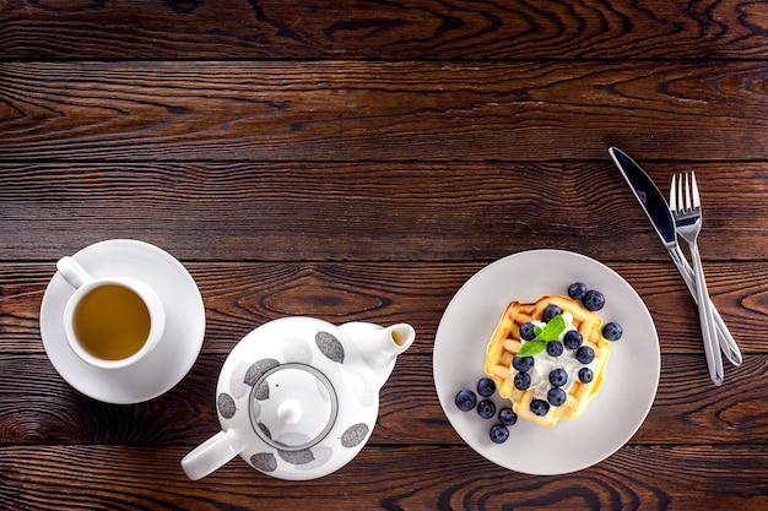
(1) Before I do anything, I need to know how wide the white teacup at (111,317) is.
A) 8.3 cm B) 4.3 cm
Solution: A)
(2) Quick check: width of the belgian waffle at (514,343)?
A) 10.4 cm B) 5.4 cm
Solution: A)
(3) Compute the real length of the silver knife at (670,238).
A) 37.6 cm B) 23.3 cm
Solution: B)
